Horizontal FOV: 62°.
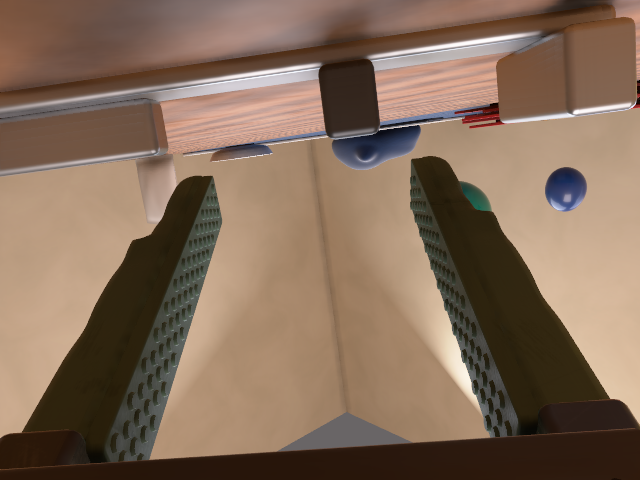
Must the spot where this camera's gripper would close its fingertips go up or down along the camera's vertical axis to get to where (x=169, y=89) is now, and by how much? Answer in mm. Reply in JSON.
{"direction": "up", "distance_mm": 19}

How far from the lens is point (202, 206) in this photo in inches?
5.82

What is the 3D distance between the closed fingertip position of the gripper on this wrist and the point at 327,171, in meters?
3.327

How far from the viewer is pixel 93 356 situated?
3.72 inches

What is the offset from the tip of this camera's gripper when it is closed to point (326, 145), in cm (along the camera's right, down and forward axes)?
(4.4, -59.4, 325.0)

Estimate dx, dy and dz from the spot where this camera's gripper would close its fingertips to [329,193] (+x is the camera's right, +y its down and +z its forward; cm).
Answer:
(6.5, -29.1, 333.1)

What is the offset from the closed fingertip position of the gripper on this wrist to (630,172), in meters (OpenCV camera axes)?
(1.215, -0.248, 1.903)

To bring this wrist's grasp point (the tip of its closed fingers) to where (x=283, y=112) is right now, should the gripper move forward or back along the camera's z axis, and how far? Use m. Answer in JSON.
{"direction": "forward", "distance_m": 0.167}

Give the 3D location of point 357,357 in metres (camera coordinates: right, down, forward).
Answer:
(0.258, 0.809, 3.650)

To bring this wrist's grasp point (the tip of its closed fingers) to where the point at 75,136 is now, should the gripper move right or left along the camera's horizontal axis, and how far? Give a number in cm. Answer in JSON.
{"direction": "left", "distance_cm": 5.7}

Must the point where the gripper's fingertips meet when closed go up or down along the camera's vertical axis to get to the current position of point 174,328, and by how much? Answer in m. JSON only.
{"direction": "down", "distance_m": 0.034}

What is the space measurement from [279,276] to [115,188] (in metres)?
1.169

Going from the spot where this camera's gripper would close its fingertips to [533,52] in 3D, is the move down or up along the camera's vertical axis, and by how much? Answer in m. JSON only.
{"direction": "up", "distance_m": 0.027}

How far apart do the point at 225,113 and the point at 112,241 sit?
268.4 centimetres

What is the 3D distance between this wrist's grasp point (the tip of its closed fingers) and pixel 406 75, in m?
0.074

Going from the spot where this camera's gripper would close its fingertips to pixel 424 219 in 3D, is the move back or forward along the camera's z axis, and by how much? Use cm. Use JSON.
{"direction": "back", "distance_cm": 2.5}

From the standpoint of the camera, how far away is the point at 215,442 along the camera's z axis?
3.211 meters

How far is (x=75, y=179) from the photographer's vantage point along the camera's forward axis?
2625 mm

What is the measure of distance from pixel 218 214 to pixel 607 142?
2.306m

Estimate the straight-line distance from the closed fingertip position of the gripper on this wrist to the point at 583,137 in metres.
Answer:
2.320
